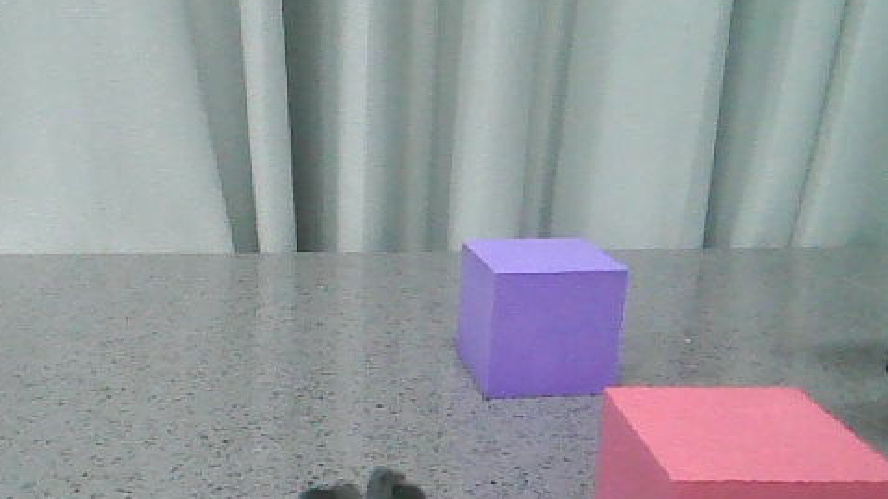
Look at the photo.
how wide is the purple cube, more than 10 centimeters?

no

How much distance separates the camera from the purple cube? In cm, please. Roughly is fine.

40

